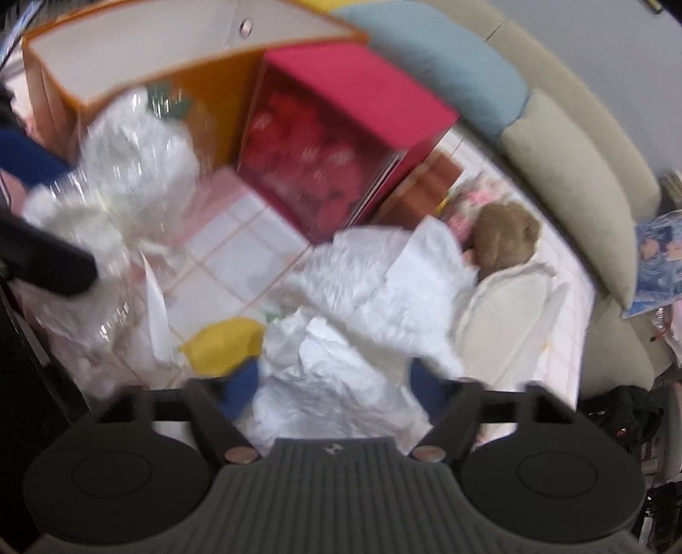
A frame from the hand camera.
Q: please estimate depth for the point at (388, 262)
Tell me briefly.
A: From where the picture was taken, the point at (388, 262) is about 7.3 inches away.
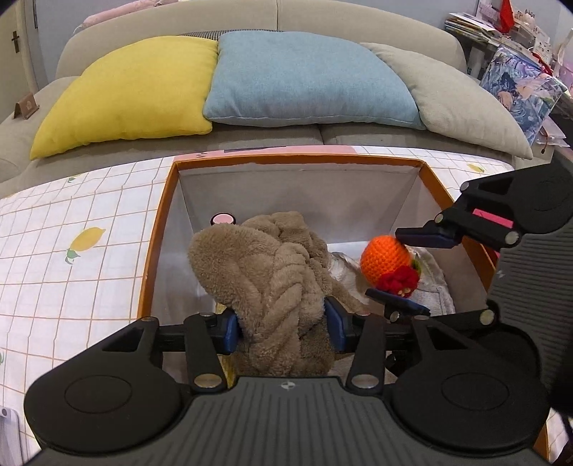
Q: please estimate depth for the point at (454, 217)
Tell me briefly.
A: From where the picture was taken, the point at (454, 217) is about 5.3 inches away.
